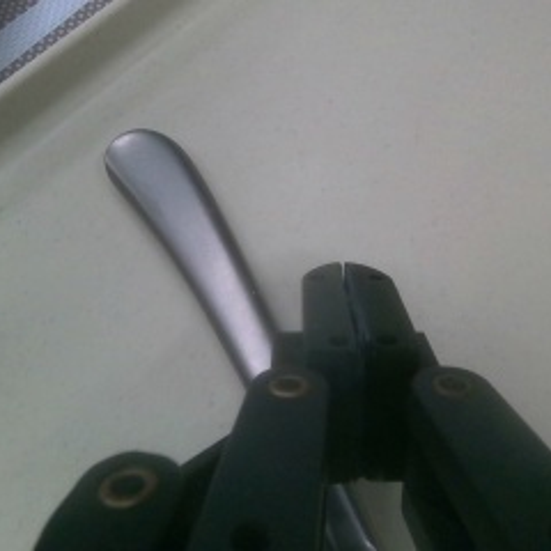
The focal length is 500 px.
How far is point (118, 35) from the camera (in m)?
0.130
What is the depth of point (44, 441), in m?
0.103
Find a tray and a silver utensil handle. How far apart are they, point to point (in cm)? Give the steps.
Tray: at (517, 154), depth ≈ 13.4 cm
Silver utensil handle: at (152, 173), depth ≈ 12.0 cm
Gap across the image ≈ 9.5 cm
Depth gap = 13.4 - 12.0 = 1.4 cm
Total distance = √(gap across the image² + depth gap²) = √(9.5² + 1.4²) = 9.6 cm
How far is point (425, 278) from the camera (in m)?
0.120
